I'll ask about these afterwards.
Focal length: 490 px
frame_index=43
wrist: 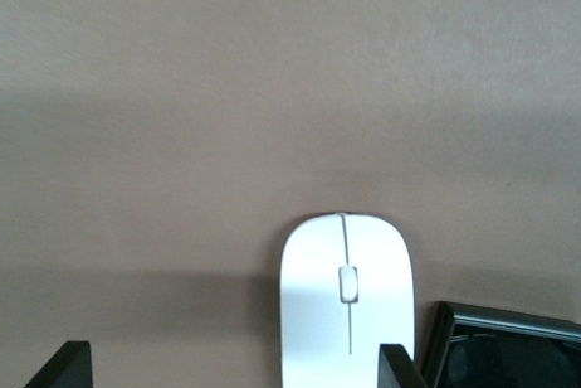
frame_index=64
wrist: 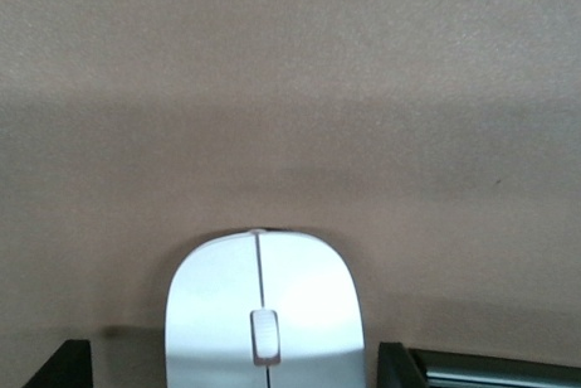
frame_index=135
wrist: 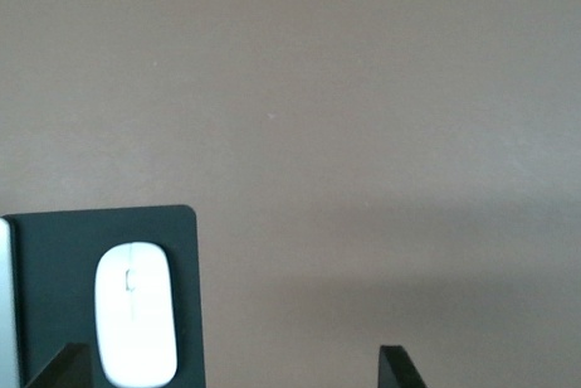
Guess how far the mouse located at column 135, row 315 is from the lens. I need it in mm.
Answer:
376 mm, roughly.
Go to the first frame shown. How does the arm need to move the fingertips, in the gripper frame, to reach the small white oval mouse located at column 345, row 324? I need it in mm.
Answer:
I'd say 43 mm to the right, 2 mm up and 39 mm forward.
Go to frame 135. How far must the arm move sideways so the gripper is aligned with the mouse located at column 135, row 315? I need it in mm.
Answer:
It's 91 mm to the left.
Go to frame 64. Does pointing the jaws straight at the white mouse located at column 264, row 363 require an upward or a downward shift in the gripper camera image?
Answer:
Up, in its own frame.
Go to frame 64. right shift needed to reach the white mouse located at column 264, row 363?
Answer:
Yes
